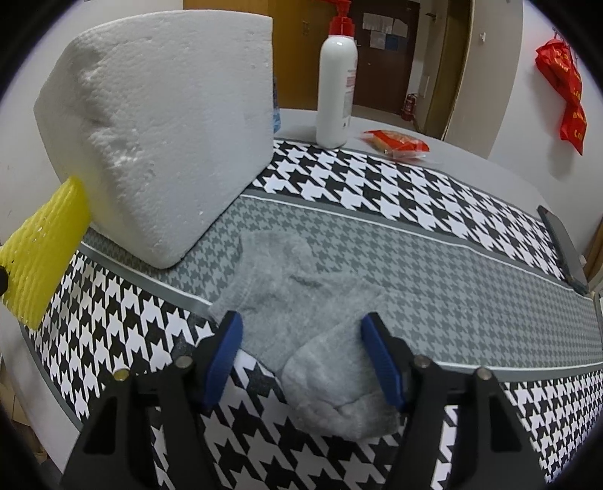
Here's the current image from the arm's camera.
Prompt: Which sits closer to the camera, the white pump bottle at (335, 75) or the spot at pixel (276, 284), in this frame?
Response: The spot at pixel (276, 284).

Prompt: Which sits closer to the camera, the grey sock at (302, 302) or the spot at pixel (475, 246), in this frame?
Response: The grey sock at (302, 302).

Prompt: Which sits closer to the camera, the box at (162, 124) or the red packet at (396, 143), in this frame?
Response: The box.

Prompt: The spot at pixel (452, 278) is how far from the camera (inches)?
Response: Around 5.8 inches.

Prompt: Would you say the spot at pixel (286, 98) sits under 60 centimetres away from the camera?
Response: Nope.

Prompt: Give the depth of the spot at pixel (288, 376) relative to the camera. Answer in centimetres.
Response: Around 10.4 centimetres.

